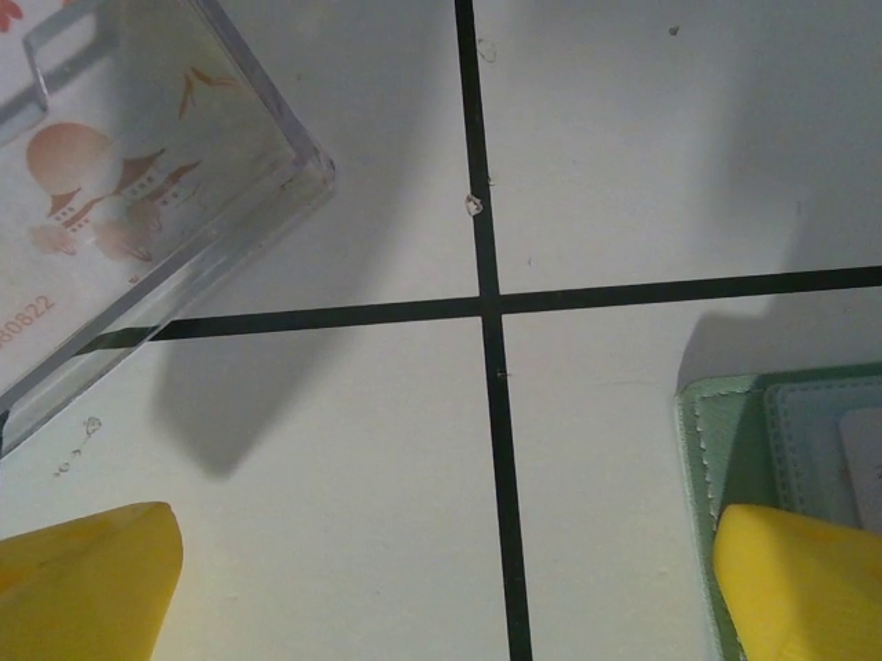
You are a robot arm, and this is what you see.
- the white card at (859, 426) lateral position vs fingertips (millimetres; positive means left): -71
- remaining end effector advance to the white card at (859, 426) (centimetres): 0.7
